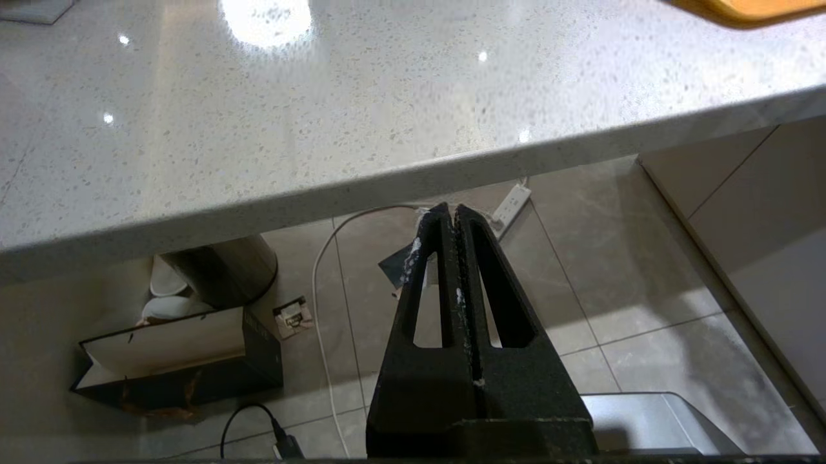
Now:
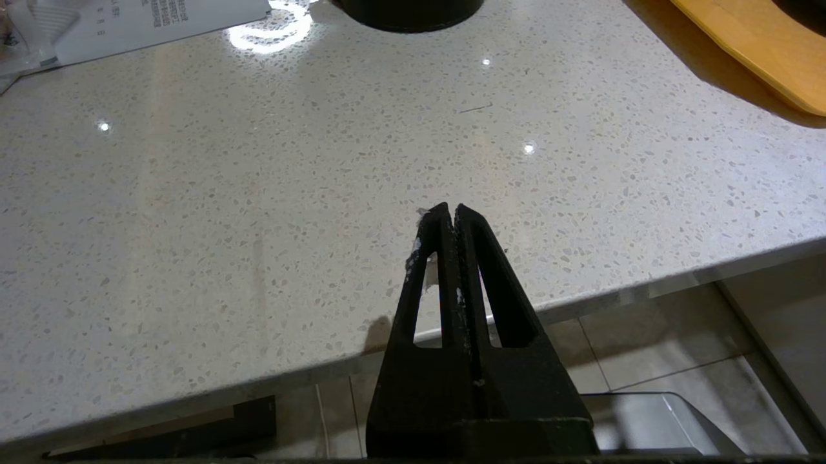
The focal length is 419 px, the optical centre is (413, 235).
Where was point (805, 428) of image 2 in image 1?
[778, 375]
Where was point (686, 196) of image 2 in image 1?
[631, 76]
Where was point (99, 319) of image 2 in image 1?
[163, 158]
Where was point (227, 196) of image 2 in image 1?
[260, 77]
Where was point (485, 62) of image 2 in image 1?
out of view
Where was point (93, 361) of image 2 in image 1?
[161, 184]
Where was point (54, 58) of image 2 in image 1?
out of view
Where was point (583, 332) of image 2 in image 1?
[573, 293]
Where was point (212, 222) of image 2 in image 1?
[249, 94]
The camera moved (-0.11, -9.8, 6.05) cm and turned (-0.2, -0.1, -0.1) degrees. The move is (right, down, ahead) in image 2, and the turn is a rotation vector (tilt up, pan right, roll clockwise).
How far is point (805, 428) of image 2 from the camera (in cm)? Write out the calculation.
Match in image 1: (778, 375)
Lens distortion: small
With the camera's turn undone = (778, 375) rotated by (0.2, 0.1, 0.1) degrees = (779, 374)
Shift in y = 374 - 428 = -54 px
Pixels from centre = 374 - 235 = 139 px
Depth = (focal length * move down - pixels from centre * move ahead) / shift = (419 * (-9.8) - 139 * 6.05) / (-54) = (-4106.2 - 840.95) / (-54) = -4947.15 / (-54) = 91.6 cm
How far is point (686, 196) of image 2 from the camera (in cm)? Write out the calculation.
Match in image 1: (631, 76)
Lens distortion: small
With the camera's turn undone = (631, 76) rotated by (0.2, 0.1, 0.1) degrees = (633, 75)
Shift in y = 75 - 196 = -121 px
Pixels from centre = 75 - 235 = -160 px
Depth = (focal length * move down - pixels from centre * move ahead) / shift = (419 * (-9.8) - (-160) * 6.05) / (-121) = (-4106.2 - (-968)) / (-121) = -3138.2 / (-121) = 25.9 cm
